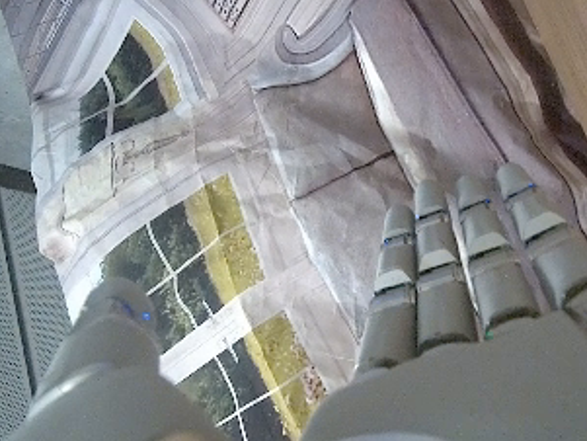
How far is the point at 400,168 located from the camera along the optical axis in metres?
0.542

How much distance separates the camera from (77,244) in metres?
0.713

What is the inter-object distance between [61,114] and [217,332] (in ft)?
1.662

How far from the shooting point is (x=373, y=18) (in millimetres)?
574

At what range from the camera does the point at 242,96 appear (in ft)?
2.261

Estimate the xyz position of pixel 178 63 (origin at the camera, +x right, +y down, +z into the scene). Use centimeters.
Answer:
(-16.9, -22.8, 78.2)

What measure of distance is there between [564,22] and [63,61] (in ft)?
2.667

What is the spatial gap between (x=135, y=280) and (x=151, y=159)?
15.8 cm

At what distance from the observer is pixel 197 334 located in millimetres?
606

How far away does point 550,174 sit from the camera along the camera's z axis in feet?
1.547

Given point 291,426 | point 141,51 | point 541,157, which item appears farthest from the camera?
point 141,51

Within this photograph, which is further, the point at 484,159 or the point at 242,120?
the point at 242,120

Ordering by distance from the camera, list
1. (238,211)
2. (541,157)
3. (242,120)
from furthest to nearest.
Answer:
1. (242,120)
2. (238,211)
3. (541,157)

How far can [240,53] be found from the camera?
71.9 centimetres

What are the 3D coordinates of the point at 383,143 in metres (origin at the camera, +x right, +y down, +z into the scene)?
(0.121, -0.093, 0.568)

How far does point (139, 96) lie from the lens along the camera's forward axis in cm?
81.8

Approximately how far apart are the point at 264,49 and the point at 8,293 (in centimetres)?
115.7

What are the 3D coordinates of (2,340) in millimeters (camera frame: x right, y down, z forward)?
(-747, 305, 1408)

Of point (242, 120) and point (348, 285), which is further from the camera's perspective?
point (242, 120)

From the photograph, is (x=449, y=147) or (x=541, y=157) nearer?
(x=541, y=157)

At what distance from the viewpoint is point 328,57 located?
63.7 centimetres

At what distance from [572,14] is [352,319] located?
1.288ft

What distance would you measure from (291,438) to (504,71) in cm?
48.4
